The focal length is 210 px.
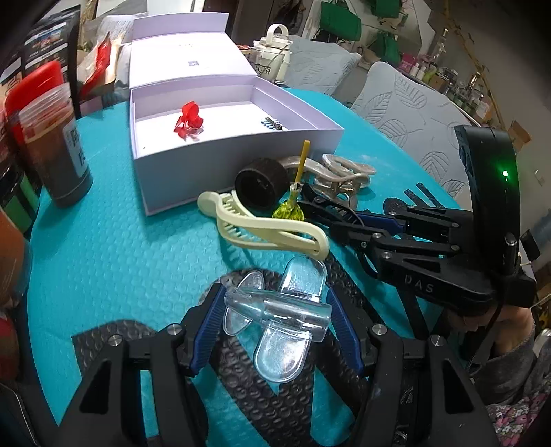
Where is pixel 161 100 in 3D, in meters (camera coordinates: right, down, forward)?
(-0.177, -0.207, 0.247)

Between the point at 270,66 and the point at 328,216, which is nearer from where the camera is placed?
the point at 328,216

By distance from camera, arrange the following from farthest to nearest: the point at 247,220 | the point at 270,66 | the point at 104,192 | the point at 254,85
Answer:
the point at 270,66
the point at 254,85
the point at 104,192
the point at 247,220

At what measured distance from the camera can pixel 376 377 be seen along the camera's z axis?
51mm

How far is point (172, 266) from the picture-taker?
138 mm

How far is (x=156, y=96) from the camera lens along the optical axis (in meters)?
0.238

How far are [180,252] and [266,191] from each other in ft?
0.268

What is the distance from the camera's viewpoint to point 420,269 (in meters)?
0.098

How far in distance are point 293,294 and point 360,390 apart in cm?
9.3

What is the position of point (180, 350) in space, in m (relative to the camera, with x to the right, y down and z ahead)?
(-0.037, 0.046, 0.067)

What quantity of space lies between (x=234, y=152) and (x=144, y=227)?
9.7 cm

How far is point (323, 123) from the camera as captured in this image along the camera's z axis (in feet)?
0.780

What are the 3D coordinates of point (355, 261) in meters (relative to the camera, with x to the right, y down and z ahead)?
(0.072, 0.025, 0.178)

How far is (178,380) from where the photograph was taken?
5.0 centimetres

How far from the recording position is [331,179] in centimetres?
18.8

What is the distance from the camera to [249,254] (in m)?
0.159

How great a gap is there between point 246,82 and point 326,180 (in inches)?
10.47

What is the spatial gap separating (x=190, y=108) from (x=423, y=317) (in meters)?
0.350

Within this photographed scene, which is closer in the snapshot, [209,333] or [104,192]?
[209,333]

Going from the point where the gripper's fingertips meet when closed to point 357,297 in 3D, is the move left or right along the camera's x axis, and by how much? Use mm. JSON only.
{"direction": "right", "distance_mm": 67}

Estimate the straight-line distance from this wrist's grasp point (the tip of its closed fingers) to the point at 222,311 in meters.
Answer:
0.038

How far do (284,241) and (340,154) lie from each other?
0.226 meters

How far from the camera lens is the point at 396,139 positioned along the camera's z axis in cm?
46.8

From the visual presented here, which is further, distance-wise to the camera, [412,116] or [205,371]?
[412,116]

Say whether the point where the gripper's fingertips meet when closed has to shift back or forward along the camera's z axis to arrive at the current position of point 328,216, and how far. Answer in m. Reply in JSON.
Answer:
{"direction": "forward", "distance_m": 0.049}

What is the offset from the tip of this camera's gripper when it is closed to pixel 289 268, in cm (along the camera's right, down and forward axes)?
(0.9, -1.4, -1.2)

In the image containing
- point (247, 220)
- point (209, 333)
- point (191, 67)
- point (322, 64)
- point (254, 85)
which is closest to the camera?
point (209, 333)
